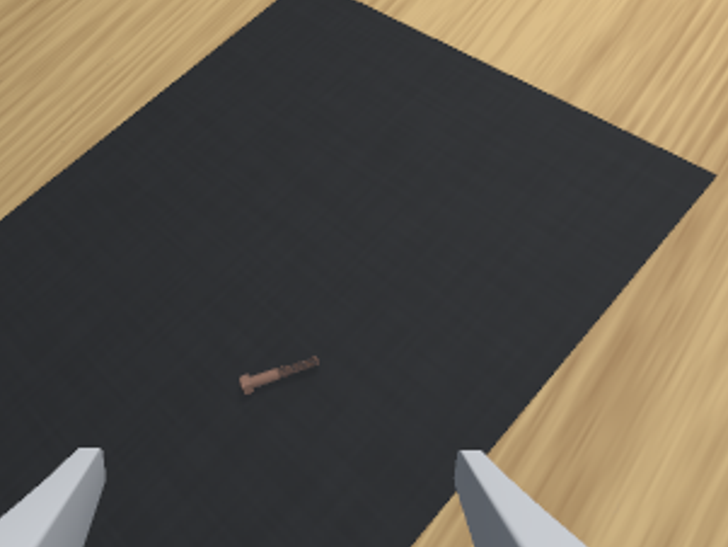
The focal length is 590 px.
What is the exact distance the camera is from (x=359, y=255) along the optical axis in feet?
0.754

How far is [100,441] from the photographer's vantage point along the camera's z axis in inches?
7.71

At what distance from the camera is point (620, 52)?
278 millimetres

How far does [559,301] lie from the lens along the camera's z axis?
0.217 metres

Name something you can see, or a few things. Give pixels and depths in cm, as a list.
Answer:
- bolt (274, 373): 20.1 cm

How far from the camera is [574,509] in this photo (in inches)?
7.24

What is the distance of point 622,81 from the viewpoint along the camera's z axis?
10.60 inches

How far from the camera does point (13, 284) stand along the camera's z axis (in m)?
0.230

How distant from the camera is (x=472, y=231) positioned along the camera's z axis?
23.3 centimetres
